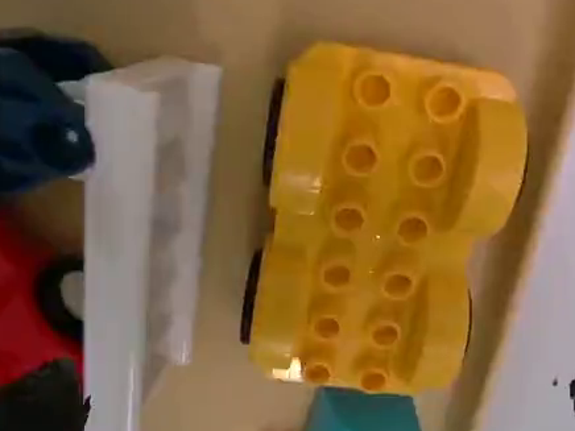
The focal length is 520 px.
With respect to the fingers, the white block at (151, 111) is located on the left.
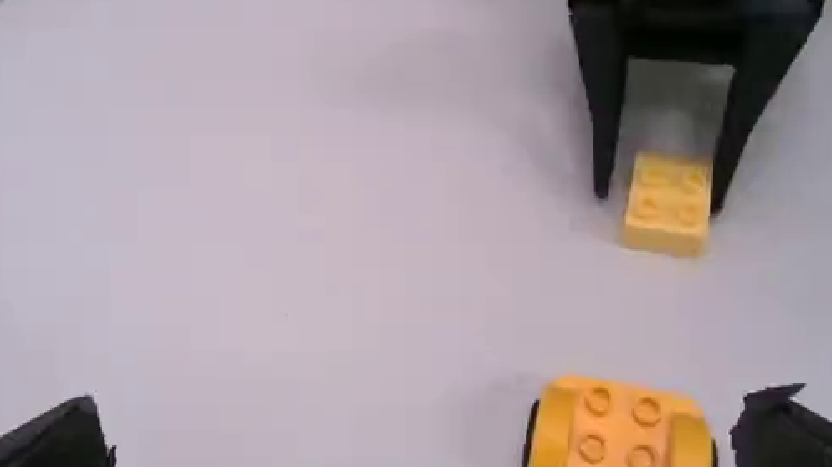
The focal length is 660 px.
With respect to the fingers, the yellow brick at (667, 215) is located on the right.
